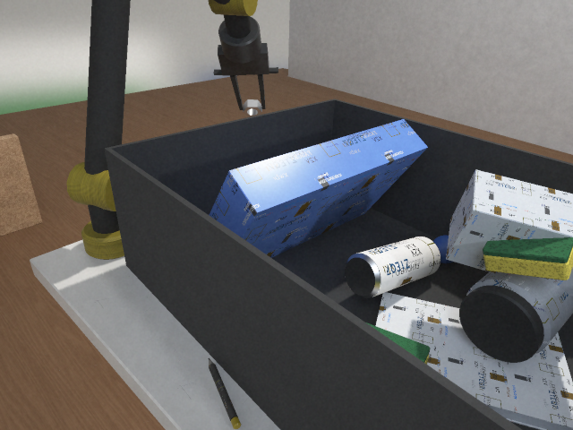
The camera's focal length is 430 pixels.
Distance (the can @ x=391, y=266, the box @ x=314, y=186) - 12.8 cm
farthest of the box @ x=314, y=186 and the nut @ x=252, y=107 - the nut
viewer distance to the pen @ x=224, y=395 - 40.5 cm
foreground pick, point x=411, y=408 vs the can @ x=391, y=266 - point x=411, y=408
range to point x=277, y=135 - 68.3 cm
